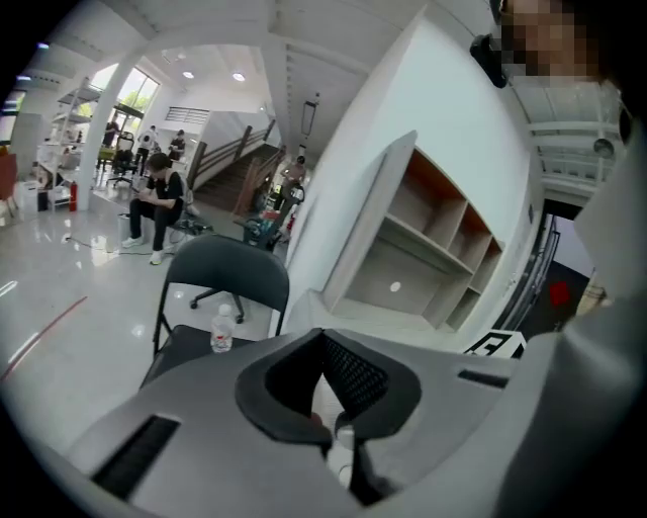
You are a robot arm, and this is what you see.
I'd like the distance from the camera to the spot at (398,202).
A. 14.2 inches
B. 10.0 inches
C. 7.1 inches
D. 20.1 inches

D. 20.1 inches

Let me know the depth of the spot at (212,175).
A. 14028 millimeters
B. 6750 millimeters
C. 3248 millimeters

C. 3248 millimeters

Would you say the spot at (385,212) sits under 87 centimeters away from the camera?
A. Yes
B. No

A. Yes

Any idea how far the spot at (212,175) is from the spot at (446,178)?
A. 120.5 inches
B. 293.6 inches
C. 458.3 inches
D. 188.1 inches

D. 188.1 inches

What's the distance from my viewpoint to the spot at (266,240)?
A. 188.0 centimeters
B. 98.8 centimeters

B. 98.8 centimeters

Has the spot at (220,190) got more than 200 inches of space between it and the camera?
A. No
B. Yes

A. No

